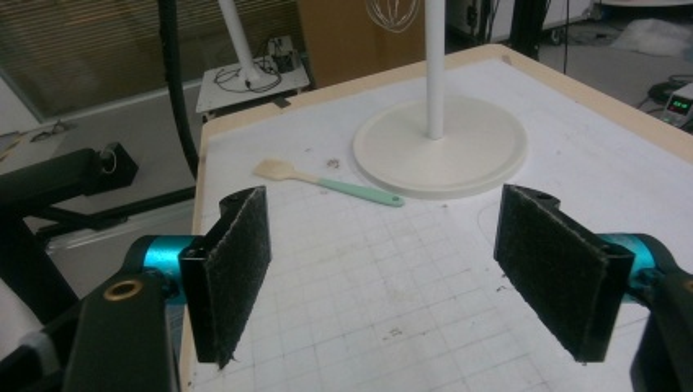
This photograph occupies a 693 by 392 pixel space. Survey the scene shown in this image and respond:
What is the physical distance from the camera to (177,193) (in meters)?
1.528

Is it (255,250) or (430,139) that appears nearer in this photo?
(255,250)

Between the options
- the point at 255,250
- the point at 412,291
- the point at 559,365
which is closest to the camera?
the point at 255,250

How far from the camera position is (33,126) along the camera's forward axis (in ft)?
7.988

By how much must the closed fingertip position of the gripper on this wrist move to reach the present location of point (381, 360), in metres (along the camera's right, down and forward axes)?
(0.017, 0.115, 0.147)

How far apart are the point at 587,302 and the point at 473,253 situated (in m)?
0.257

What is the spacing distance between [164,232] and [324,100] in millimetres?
1069

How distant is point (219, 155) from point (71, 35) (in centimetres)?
249.1

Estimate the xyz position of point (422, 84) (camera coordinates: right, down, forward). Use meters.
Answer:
(0.125, -0.184, 0.589)

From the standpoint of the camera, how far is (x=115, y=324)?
56mm

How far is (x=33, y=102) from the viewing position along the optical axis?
2.380m

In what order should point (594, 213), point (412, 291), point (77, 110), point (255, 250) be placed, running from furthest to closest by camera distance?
point (77, 110) → point (594, 213) → point (412, 291) → point (255, 250)

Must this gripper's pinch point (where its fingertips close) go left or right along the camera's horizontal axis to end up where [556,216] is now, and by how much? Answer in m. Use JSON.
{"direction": "right", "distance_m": 0.039}

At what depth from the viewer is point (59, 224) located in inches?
56.94

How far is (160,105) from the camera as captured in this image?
7.955 ft

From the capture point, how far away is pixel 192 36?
2531 mm

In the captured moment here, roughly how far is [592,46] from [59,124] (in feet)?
11.365

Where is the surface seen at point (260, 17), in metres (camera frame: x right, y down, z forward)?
(-0.583, -1.200, 2.387)

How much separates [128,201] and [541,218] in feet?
6.085

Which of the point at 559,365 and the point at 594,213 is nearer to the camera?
the point at 559,365

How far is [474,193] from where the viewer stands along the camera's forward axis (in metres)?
0.370

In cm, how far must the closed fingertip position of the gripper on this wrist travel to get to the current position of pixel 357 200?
28.3

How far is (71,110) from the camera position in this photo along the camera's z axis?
247.2cm

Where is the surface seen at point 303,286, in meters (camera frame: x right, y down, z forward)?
(-0.039, 0.083, 0.319)

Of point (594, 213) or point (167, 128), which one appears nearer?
point (594, 213)

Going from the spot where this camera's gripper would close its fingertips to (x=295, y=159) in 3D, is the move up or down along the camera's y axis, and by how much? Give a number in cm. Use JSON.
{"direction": "up", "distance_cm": 5.4}
